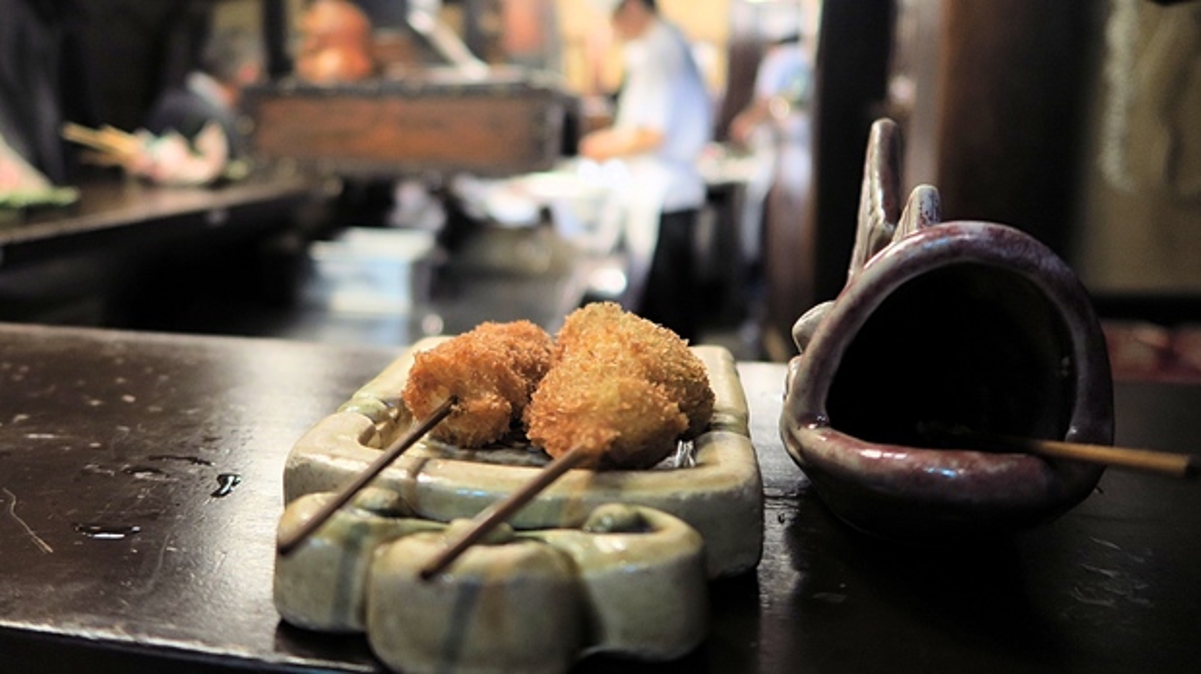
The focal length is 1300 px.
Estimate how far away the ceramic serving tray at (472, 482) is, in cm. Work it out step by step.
Edge pixels: (303, 433), (765, 518)
True size ≈ 13.2 cm
Size in pixels = √((765 - 303)² + (518 - 433)²) = 470 px
Depth = focal length · true size / size in pixels = 1300 · 13.2 / 470 = 36.5 cm
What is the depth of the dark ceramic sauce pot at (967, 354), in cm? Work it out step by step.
Edge pixels: (889, 119), (889, 539)
True size ≈ 12.5 cm
Size in pixels = 539 - 119 = 420 px
Depth = focal length · true size / size in pixels = 1300 · 12.5 / 420 = 38.7 cm
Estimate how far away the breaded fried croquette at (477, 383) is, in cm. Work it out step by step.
Edge pixels: (408, 372), (547, 372)
True size ≈ 4.3 cm
Size in pixels = 547 - 408 = 139 px
Depth = focal length · true size / size in pixels = 1300 · 4.3 / 139 = 40.2 cm
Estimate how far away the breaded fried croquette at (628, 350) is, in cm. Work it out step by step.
Edge pixels: (564, 320), (713, 409)
True size ≈ 5.5 cm
Size in pixels = √((713 - 564)² + (409 - 320)²) = 174 px
Depth = focal length · true size / size in pixels = 1300 · 5.5 / 174 = 41.1 cm
